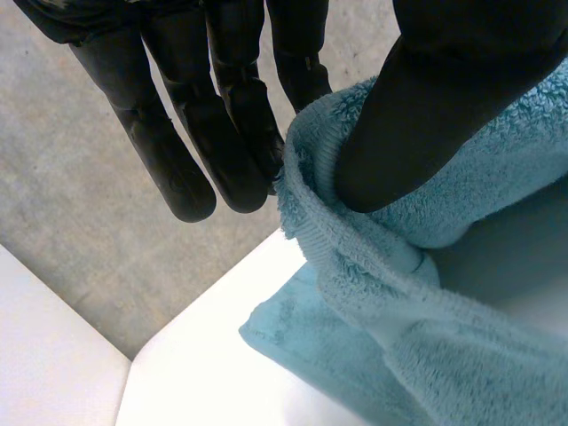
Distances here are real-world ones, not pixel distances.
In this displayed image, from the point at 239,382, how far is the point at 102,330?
1.247 ft

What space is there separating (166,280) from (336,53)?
1.777 ft

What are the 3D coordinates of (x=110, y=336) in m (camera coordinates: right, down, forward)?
(-0.313, 0.217, 0.621)

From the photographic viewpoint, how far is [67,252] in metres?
0.588

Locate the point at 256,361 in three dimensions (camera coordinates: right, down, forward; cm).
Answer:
(-3.0, 15.5, 36.9)

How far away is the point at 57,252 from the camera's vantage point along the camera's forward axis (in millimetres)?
584

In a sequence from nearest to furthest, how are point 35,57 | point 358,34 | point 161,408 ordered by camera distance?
point 161,408 < point 35,57 < point 358,34

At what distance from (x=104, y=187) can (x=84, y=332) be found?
0.243 meters

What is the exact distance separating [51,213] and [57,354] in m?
0.230

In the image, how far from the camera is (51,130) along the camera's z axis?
0.560m

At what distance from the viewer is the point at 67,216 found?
581 mm

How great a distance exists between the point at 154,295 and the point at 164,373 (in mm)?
178

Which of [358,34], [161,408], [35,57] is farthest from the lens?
[358,34]

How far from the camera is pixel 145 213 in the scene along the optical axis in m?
0.616

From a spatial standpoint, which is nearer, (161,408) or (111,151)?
(161,408)

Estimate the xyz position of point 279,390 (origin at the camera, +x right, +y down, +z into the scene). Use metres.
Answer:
(-0.005, 0.154, 0.307)

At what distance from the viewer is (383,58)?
710mm

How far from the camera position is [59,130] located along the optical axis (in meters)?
0.563

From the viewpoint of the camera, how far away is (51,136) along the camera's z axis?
561mm

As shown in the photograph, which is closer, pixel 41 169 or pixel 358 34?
pixel 41 169

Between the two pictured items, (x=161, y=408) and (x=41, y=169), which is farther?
(x=41, y=169)

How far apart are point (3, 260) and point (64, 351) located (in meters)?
0.175

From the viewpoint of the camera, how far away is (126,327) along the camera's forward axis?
63.0cm
